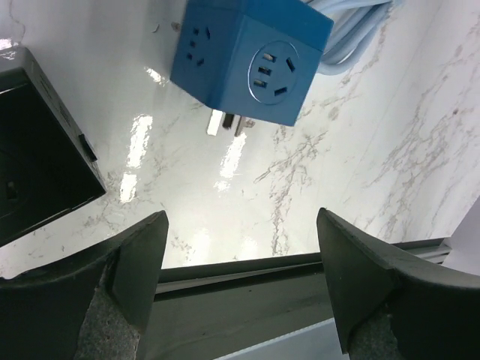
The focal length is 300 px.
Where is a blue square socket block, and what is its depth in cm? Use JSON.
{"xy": [249, 54], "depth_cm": 13.3}
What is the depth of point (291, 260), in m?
0.36
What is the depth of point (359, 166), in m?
0.34
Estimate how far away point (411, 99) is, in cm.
33.0
